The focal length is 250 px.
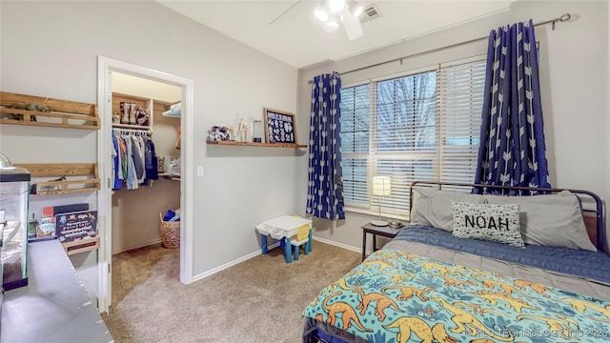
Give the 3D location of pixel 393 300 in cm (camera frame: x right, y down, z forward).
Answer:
(38, 56, 109)

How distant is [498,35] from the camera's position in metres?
2.29

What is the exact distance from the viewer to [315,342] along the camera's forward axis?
1.24m

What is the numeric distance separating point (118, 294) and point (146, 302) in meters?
0.31

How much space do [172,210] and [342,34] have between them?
3316mm

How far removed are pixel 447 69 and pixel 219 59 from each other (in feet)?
8.09

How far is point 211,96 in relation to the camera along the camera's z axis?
105 inches

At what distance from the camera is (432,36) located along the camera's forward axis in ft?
9.01

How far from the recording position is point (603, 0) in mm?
1979

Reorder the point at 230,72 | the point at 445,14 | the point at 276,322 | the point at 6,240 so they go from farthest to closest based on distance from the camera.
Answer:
the point at 230,72, the point at 445,14, the point at 276,322, the point at 6,240

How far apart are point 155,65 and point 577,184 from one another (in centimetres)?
377

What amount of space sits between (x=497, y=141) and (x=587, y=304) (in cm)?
156

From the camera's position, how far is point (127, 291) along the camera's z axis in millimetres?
2281

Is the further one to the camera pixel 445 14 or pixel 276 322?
pixel 445 14

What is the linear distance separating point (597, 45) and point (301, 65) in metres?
2.95

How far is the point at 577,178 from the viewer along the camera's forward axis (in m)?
2.10

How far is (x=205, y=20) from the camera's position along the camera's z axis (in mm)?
2496

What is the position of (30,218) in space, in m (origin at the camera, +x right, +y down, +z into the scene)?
(-1.82, 0.31, 1.66)

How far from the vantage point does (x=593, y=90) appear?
2.02 metres

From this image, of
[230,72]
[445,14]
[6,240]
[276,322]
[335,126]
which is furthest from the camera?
[335,126]

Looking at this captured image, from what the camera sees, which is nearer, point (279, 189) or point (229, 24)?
point (229, 24)

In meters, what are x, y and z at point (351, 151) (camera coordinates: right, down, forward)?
(0.64, -0.27, 3.46)

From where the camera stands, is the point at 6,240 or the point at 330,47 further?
the point at 330,47
